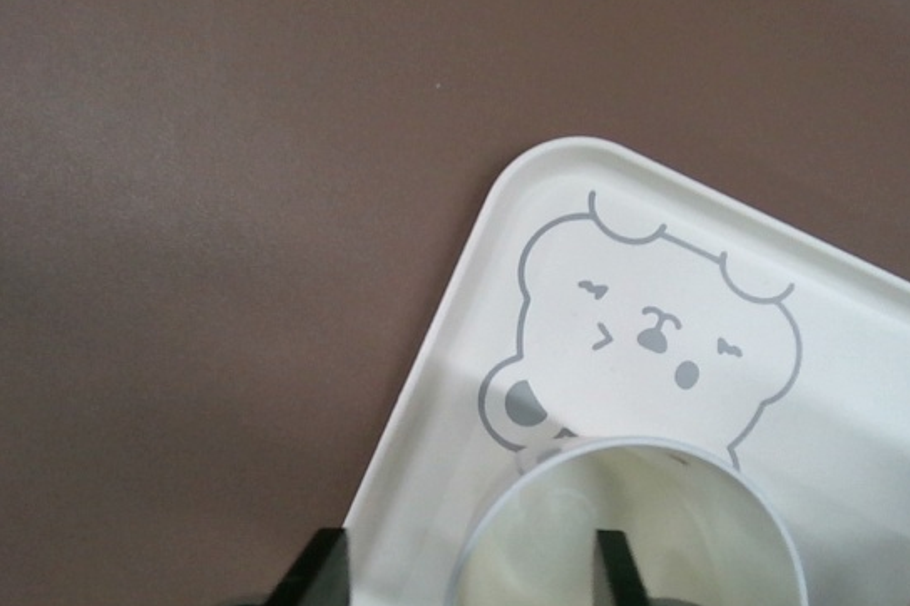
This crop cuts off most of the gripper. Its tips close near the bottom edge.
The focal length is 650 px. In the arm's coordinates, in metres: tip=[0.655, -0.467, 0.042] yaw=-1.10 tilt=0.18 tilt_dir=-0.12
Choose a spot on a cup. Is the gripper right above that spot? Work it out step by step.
Cup: at (711, 546)
Spot straight below the gripper: (469, 578)
Offset right in the image ≈ 0.062 m
Offset up in the image ≈ 0.007 m
Image right, in the arm's axes = (cos(yaw), sin(yaw)) = (cos(-1.10), sin(-1.10)) = (0.454, -0.891)
Image up, in the arm's axes = (-sin(yaw), cos(yaw)) = (0.891, 0.454)
Move = offset right × image right + offset up × image up = 0.062 × (0.454, -0.891) + 0.007 × (0.891, 0.454) = (0.034, -0.052) m
Goal = tip + move = (0.655, -0.467) + (0.034, -0.052) = (0.689, -0.519) m
Length of the move = √(0.034² + (-0.052)²) = 0.062 m
Lined up (within 0.02 m)? 0.062 ≥ 0.02, so no
